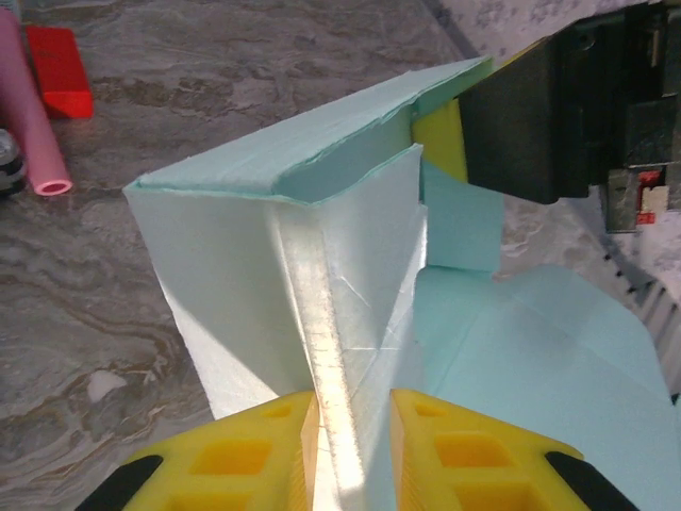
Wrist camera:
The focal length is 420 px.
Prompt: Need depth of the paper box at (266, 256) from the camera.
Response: 7.5cm.

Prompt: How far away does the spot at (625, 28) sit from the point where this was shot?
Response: 13.1cm.

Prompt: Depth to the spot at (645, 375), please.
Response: 20.3cm.

